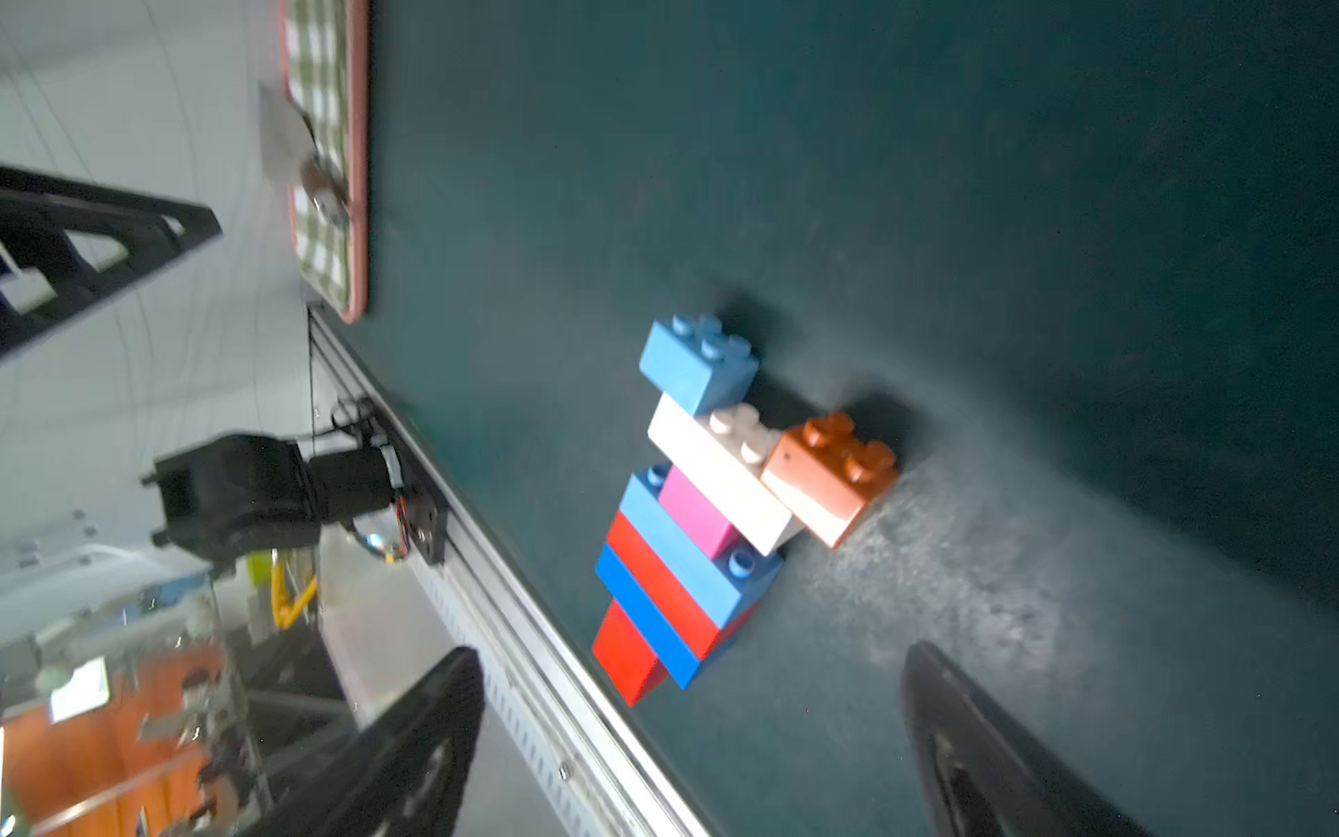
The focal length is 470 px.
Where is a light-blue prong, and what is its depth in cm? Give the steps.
Location: (699, 365)
Opposite edges: (651, 329), (745, 397)
Size in pixels = sqrt((745 - 651)^2 + (397 - 329)^2) = 116 px
Physical size: about 4.6 cm
Distance from the camera = focal length * physical size / size in pixels = 470 * 4.6 / 116 = 18.6 cm
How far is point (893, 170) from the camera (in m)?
0.15
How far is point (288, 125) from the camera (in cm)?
49.8
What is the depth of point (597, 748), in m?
0.29
